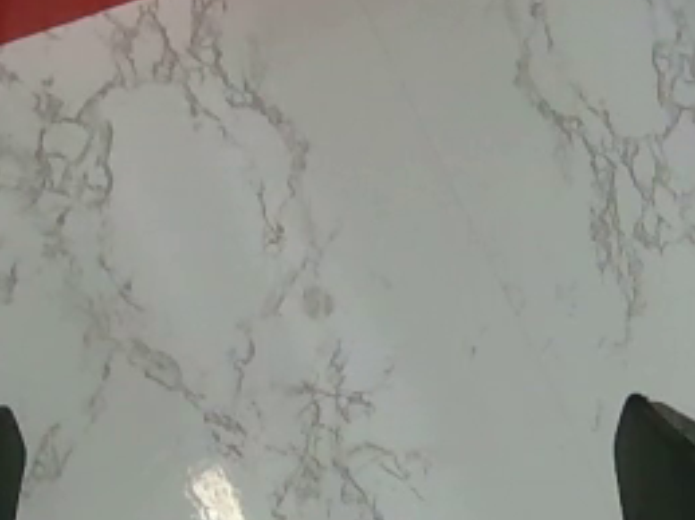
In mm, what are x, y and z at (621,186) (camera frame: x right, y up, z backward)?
(121, 32, -471)

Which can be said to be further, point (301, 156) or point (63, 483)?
point (301, 156)

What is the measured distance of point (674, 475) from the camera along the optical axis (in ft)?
0.410

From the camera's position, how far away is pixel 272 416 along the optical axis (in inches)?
14.91

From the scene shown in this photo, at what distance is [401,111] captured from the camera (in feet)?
1.435

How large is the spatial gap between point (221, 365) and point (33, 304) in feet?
0.227

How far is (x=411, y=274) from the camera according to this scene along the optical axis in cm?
41.8

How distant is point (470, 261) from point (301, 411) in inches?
3.85

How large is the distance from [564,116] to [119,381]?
0.759ft

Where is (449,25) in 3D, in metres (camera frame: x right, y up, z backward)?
(0.044, 0.101, -0.460)

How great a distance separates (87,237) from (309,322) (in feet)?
0.287

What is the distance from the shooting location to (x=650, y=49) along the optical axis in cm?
50.2

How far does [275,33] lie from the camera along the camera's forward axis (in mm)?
425

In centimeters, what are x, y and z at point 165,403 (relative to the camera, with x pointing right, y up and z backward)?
(-6.4, -5.0, -36.5)

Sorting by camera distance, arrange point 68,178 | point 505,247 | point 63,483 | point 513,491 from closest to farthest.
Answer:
point 63,483, point 68,178, point 513,491, point 505,247

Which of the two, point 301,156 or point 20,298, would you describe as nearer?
point 20,298

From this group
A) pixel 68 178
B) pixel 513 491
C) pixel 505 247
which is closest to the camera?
pixel 68 178

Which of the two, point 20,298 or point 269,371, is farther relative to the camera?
point 269,371

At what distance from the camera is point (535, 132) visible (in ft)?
1.513

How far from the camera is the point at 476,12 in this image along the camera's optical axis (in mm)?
468

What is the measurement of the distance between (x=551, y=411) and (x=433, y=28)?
170 millimetres

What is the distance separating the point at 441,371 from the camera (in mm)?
411

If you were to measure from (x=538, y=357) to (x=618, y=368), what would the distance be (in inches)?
1.53
